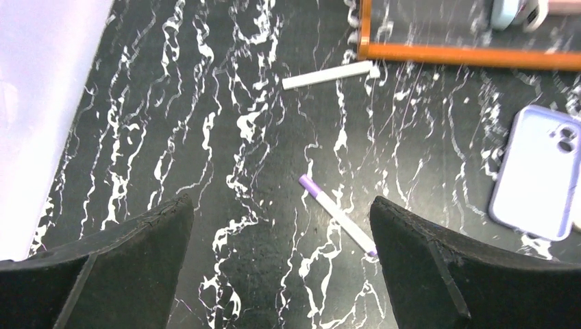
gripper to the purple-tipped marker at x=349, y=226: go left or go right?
right
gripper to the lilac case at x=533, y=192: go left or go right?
right
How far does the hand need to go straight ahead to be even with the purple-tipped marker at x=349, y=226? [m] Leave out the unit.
0.084
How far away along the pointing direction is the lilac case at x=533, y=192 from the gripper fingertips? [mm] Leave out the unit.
112
